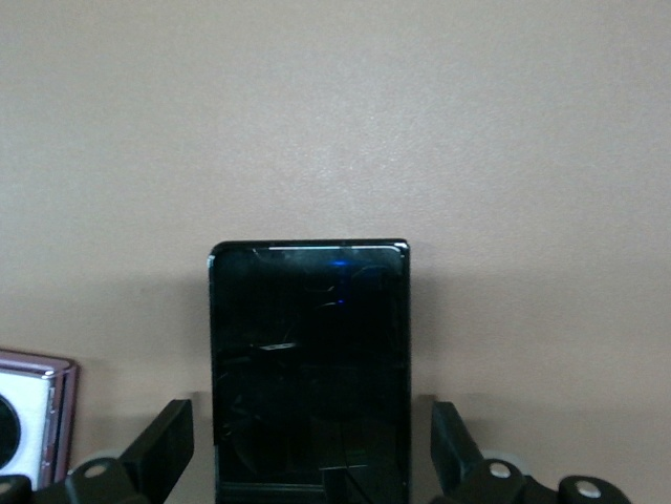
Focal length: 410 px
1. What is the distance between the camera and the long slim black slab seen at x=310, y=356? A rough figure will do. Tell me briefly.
140 millimeters.
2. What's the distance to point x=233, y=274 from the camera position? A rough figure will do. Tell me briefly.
140 millimeters, roughly.
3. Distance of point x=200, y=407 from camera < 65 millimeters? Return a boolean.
false
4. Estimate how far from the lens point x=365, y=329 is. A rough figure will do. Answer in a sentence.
The depth is 140 millimeters.
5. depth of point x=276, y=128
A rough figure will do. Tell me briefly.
149 millimeters, roughly.
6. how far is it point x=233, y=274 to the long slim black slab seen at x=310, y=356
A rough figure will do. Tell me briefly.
~39 millimeters
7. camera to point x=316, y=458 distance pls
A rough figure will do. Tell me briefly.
Roughly 142 millimeters from the viewpoint.
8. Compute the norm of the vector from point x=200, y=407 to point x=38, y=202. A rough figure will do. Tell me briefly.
Approximately 99 millimeters.
